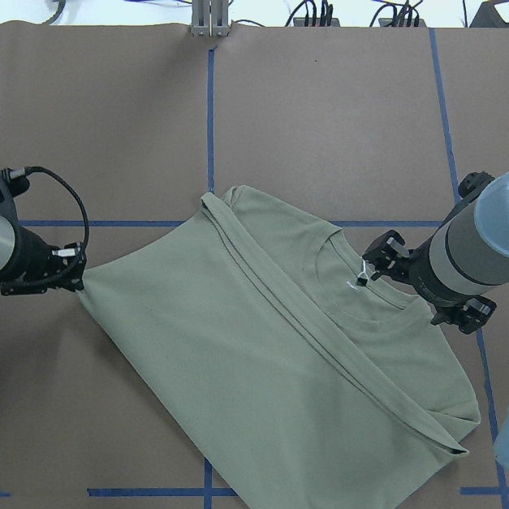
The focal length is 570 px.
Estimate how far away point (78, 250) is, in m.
0.711
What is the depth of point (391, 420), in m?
0.787
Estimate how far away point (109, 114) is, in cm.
97.6
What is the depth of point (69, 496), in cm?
75.6
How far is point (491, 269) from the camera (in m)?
0.469
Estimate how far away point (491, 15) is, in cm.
111.4
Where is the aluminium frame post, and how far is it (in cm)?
(209, 18), 98.9 cm
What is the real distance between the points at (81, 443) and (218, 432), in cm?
18.9
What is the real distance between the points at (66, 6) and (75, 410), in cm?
87.4
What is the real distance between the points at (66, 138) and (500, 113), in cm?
74.4
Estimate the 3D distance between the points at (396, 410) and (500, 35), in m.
0.734
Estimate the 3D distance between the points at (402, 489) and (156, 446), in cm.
33.2
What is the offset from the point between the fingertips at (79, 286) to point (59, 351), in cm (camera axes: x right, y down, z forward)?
-3.3, 9.4, 1.8
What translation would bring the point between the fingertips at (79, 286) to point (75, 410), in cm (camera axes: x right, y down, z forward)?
-0.2, 17.4, -1.2
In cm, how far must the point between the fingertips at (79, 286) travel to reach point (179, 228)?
18.0
